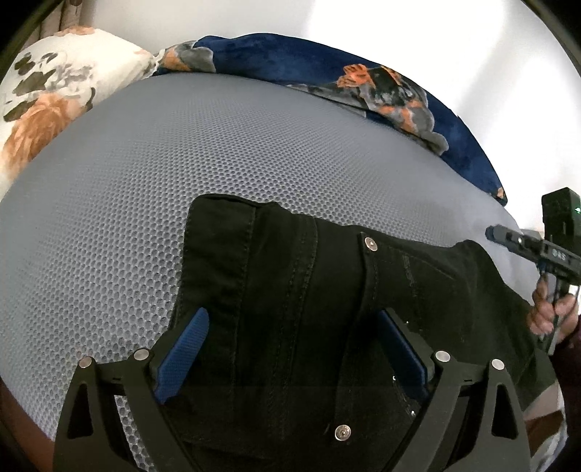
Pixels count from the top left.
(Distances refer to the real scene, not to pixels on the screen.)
### How far is the spot at pixel [314, 181] from the spot at pixel [430, 199]?
19.1 centimetres.

### I want to know how far the spot at pixel [105, 183] is from the camera.
14.5 centimetres.

### dist the spot at pixel [413, 369] to the spot at pixel [105, 183]?
25.2 centimetres.

### What distance separates the spot at pixel [441, 193] from the camera?
30.6 centimetres.

### How far is the spot at pixel [427, 270] located from the spot at pixel [138, 289]?
19.6 centimetres.

### Distance of the spot at pixel [138, 289] from the lens?
11.3 centimetres.

### Is it the case that the spot at pixel [413, 369] lies farther from the camera than the spot at pixel [430, 199]?
No.

### What is the distance between the camera and the spot at pixel [314, 181]?
21.6 centimetres.

